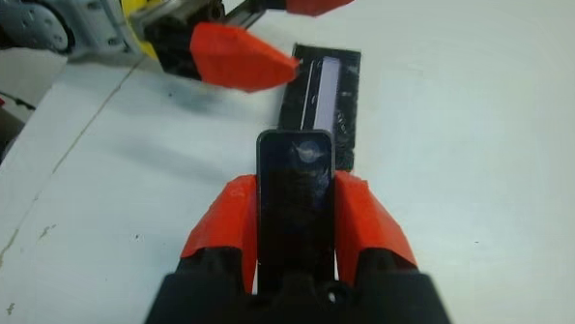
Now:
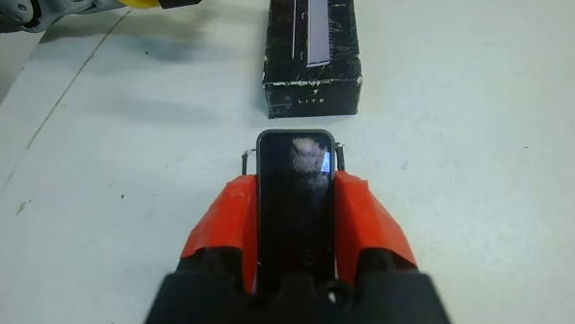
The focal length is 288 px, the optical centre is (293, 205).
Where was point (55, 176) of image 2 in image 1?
[77, 206]
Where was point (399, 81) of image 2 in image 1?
[386, 167]
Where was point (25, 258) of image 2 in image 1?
[46, 281]
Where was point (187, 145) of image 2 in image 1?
[198, 197]
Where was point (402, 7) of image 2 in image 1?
[401, 94]
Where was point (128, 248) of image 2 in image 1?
[137, 285]
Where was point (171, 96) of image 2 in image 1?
[188, 145]
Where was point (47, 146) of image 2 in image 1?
[72, 175]
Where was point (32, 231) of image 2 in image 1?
[53, 256]
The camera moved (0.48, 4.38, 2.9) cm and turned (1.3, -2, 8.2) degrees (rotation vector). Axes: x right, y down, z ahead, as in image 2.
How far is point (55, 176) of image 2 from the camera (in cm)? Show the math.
Same point in image 1: (77, 206)
Lens distortion: small
Corrected for the turn = (77, 206) rotated by (-1.3, 2, -8.2) degrees = (95, 242)
Parallax in y = 242 - 176 = 66 px
Pixels from centre = 242 - 205 = 37 px
Depth = (focal length * move down - pixels from centre * move ahead) / parallax = (288 * 4.38 - 37 * 2.9) / 66 = (1261.44 - 107.3) / 66 = 1154.14 / 66 = 17.5 cm
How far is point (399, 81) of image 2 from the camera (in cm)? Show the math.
Same point in image 1: (386, 167)
Lens distortion: small
Corrected for the turn = (386, 167) rotated by (-1.3, 2, -8.2) degrees = (391, 160)
Parallax in y = 160 - 81 = 79 px
Pixels from centre = 160 - 205 = -45 px
Depth = (focal length * move down - pixels from centre * move ahead) / parallax = (288 * 4.38 - (-45) * 2.9) / 79 = (1261.44 - (-130.5)) / 79 = 1391.94 / 79 = 17.6 cm
